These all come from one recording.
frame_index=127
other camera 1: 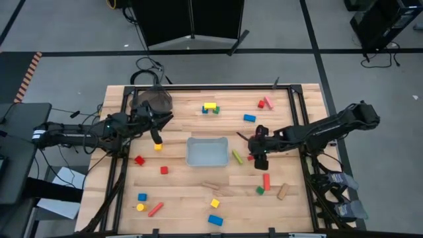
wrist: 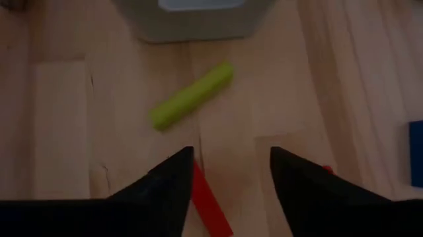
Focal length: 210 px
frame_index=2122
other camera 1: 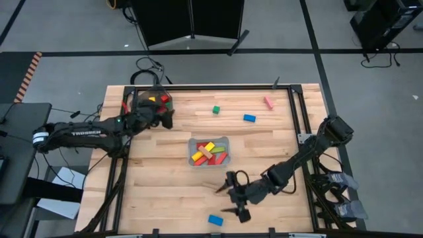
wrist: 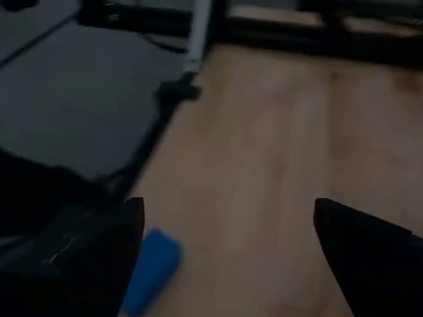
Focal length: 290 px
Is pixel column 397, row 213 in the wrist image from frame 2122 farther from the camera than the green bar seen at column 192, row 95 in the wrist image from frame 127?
yes

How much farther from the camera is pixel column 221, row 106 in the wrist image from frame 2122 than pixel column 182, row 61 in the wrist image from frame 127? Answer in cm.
19.7 centimetres

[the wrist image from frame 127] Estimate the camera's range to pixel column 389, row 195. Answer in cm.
around 18.9 centimetres

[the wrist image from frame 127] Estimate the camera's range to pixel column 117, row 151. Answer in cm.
around 17.6 centimetres

